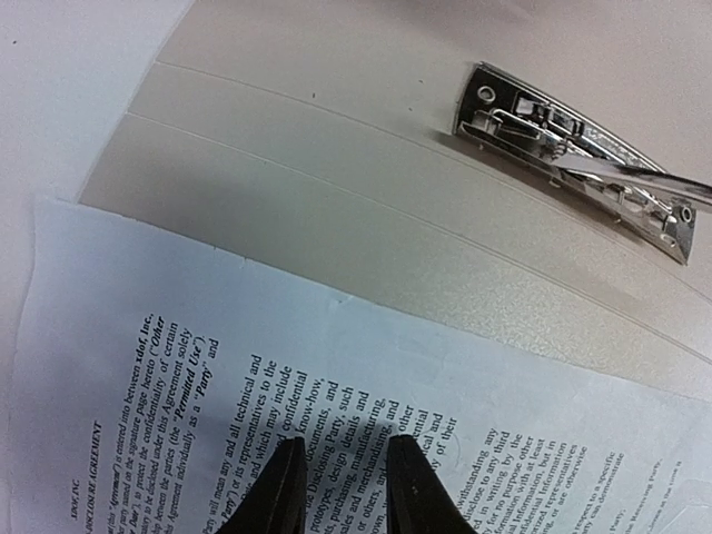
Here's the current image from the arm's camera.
Were the clip at <573, 156> swapped with the folder at <334, 189>, would the clip at <573, 156> move toward the right side of the frame? -> no
If the arm on the image's left takes whichever of the two is further left, which does it take, the folder at <334, 189> or the clip at <573, 156>? -> the folder
